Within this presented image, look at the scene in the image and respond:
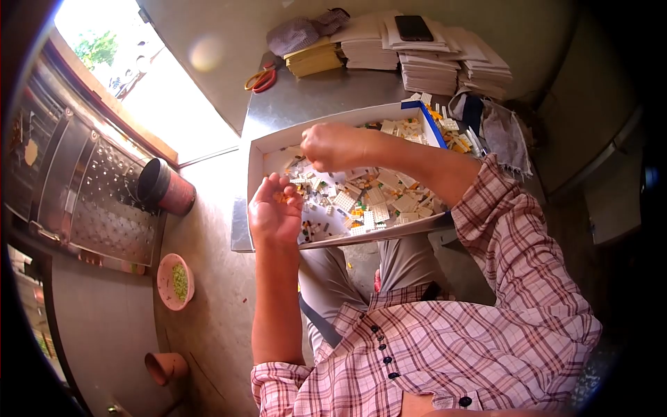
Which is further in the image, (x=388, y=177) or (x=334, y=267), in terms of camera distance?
(x=334, y=267)

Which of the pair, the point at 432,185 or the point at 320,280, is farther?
the point at 320,280

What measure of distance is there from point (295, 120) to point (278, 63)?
12.63 inches

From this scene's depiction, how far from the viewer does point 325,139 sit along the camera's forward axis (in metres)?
0.294

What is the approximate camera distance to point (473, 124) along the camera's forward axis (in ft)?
1.267

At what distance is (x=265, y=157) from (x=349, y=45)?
362 millimetres

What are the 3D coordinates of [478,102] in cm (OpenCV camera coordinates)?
(33.6, -21.5, 37.1)

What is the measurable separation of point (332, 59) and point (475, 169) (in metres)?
0.469

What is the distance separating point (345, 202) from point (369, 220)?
53mm

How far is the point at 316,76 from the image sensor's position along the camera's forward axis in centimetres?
55.4

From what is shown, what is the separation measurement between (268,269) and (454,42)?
24.39 inches

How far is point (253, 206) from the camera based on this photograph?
296mm

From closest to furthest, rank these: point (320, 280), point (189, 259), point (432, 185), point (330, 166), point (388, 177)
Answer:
1. point (432, 185)
2. point (330, 166)
3. point (388, 177)
4. point (320, 280)
5. point (189, 259)

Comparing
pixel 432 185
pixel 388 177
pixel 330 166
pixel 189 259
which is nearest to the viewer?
pixel 432 185

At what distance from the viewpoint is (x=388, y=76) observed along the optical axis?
53.4cm

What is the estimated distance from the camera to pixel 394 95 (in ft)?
1.612

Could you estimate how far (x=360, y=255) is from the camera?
0.992 m

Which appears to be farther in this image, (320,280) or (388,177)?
(320,280)

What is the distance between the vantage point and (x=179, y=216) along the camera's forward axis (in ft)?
4.302

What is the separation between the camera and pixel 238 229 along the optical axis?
39.9 centimetres

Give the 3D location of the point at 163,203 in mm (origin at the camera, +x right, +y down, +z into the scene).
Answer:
(-1113, 48, 1092)

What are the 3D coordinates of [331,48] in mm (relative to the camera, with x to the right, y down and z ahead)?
(-1, -399, 482)

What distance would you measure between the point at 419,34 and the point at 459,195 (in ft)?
1.282
